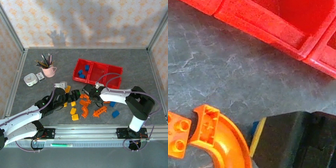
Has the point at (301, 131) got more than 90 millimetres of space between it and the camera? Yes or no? yes
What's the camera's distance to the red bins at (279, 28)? 294 millimetres
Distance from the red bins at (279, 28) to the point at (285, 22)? 8 millimetres
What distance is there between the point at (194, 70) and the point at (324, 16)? 150 millimetres
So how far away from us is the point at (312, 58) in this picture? 327 millimetres
